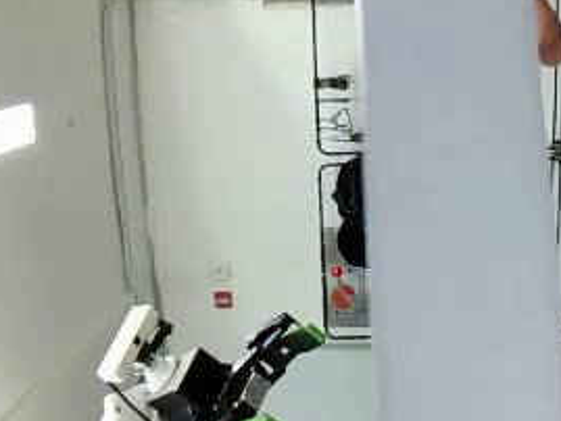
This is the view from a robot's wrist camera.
Range to the surface at (318, 378) (m)?
Answer:
4.58
Let me know the depth of the surface at (105, 309). Use m.
Answer:
4.13
Using depth, how far is the surface at (69, 296) from the surface at (349, 78) (m)?
Answer:
1.90
